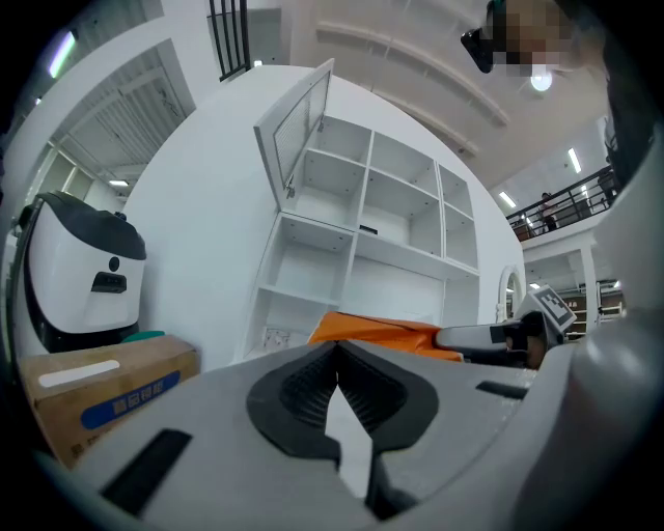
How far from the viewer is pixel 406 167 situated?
858 millimetres

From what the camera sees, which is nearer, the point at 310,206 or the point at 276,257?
the point at 276,257

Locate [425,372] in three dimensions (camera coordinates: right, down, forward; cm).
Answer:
(4.3, 5.1, 5.8)

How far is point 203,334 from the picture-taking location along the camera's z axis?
58.8cm

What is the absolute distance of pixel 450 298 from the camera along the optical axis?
0.801 meters

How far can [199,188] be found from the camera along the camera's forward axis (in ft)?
2.322

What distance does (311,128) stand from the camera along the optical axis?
1.719 ft

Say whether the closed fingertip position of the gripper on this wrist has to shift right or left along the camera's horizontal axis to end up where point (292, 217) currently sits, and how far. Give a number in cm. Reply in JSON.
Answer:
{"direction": "left", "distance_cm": 14.9}

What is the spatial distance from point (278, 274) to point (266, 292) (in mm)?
160

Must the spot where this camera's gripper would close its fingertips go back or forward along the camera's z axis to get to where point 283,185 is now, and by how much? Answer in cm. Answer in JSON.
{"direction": "forward", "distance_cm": 34.1}

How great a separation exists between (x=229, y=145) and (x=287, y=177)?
0.810m

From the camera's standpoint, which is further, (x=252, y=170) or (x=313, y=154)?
(x=252, y=170)

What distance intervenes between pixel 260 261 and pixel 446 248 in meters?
1.065

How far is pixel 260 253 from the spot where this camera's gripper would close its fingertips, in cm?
44.0

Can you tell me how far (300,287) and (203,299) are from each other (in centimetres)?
48.4

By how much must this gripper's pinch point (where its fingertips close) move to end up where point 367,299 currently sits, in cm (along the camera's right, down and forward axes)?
(16.4, 12.2, 65.1)

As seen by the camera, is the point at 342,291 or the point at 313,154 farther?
the point at 313,154

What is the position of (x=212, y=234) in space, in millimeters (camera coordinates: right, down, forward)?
(-623, -150, 681)

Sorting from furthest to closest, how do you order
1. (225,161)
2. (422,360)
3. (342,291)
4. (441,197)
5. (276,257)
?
(225,161), (441,197), (276,257), (342,291), (422,360)

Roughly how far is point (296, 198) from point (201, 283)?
24.59 inches

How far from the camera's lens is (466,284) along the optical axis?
2.333ft

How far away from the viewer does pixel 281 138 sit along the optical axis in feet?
1.042

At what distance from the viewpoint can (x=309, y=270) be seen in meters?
0.733

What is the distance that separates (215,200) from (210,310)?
0.587 meters

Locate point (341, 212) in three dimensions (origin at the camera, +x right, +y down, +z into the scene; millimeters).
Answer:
(46, -283, 823)

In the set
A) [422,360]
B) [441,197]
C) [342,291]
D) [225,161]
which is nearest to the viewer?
[422,360]

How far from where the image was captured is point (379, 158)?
846mm
